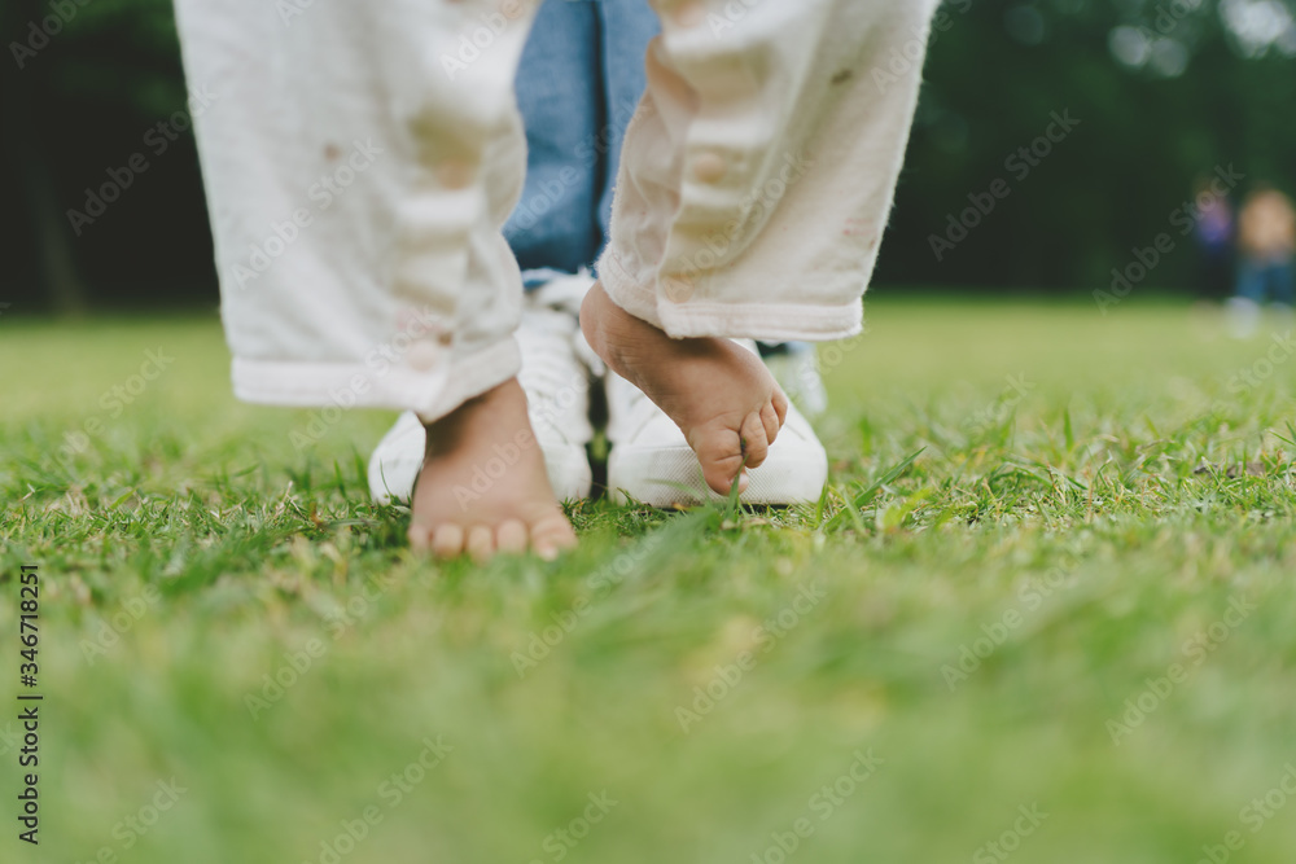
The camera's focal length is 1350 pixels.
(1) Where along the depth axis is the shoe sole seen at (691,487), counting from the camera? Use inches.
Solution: That's 25.7 inches.
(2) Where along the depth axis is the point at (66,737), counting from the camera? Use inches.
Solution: That's 16.4 inches.
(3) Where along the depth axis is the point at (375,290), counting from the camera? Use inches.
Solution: That's 20.5 inches.
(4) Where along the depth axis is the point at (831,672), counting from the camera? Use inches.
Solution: That's 17.2 inches.
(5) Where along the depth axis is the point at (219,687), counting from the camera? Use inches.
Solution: That's 16.8 inches.
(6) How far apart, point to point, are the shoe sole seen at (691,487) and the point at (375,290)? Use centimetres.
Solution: It comes to 19.9 centimetres.
